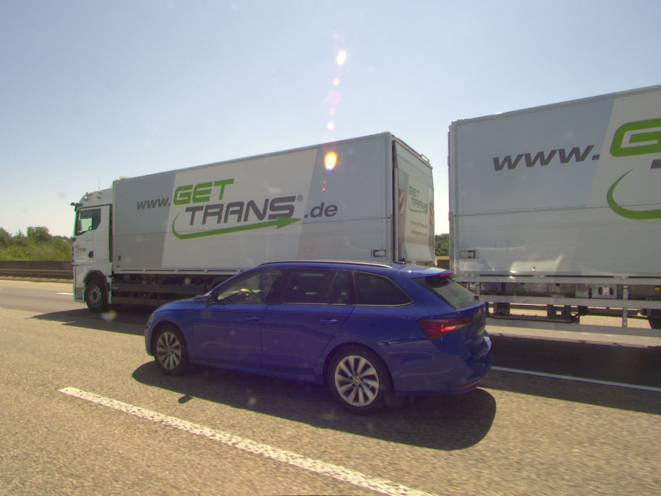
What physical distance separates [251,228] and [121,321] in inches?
166

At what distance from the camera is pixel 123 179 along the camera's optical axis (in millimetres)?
11650

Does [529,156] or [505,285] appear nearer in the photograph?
[529,156]

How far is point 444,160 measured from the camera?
6741 mm

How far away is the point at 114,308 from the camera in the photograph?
40.4ft

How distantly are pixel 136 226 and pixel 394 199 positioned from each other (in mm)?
7165

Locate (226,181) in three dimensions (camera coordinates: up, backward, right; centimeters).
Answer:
(144, -913, -237)

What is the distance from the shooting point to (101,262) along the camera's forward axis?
37.7 feet

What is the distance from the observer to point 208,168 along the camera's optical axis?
938cm

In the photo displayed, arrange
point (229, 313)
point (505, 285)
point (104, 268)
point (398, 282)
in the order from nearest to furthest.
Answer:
point (398, 282) → point (229, 313) → point (505, 285) → point (104, 268)

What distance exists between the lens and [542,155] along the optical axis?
20.0ft

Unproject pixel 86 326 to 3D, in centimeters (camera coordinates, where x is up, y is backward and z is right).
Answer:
(-173, -903, -561)

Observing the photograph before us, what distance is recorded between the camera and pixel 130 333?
26.6 ft

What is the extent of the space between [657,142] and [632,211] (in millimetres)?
922

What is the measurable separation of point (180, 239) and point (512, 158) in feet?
24.6

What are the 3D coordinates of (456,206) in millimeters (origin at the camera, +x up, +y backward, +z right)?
(635, -6636, 2011)

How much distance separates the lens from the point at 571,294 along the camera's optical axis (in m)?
6.41

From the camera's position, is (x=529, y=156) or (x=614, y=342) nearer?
(x=529, y=156)

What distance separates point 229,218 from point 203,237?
3.01ft

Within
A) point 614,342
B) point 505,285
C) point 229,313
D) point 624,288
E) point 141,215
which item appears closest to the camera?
point 229,313

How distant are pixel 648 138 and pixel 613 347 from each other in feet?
11.6

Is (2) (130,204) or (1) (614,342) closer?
(1) (614,342)

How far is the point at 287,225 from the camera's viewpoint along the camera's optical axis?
27.3 ft
